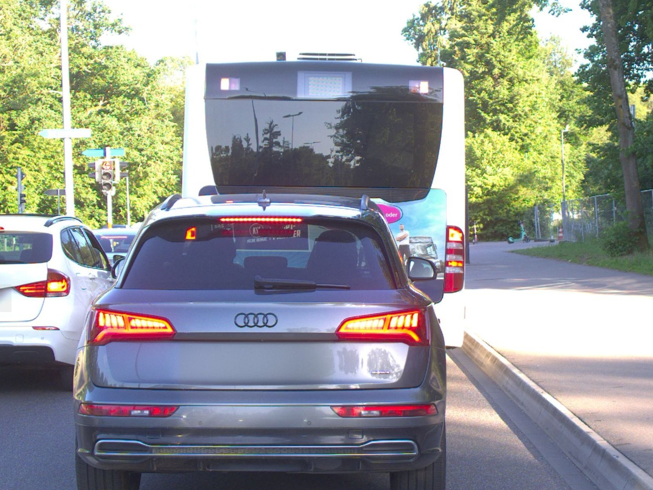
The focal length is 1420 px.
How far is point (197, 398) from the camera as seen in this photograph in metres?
6.55

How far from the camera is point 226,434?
6469 millimetres

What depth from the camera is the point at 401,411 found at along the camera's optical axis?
6.55m

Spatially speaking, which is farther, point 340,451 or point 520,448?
point 520,448

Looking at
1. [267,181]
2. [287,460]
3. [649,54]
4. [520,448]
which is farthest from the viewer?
[649,54]

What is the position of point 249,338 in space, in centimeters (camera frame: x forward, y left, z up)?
(657, 36, -43)

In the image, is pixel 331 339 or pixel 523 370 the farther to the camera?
pixel 523 370

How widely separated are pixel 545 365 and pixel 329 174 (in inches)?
106

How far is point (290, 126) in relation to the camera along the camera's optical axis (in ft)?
40.4

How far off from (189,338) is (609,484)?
2.79 metres

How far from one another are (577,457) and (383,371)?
2.85 metres

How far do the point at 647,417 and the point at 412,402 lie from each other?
11.4 feet

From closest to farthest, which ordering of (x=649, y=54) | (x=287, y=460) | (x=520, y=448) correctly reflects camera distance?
(x=287, y=460)
(x=520, y=448)
(x=649, y=54)

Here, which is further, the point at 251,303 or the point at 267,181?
the point at 267,181

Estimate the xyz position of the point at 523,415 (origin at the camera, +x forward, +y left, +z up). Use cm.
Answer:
(1100, -153, -132)

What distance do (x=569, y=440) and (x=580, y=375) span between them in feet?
8.83

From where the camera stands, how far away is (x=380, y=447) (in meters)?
6.52

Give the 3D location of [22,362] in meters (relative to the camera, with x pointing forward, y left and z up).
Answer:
(11.66, 2.50, -0.96)

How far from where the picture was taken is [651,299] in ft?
70.7

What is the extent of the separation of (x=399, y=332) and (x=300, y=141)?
19.0ft

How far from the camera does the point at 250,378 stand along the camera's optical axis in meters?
6.52

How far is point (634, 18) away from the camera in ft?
157

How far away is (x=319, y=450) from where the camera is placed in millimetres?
6488
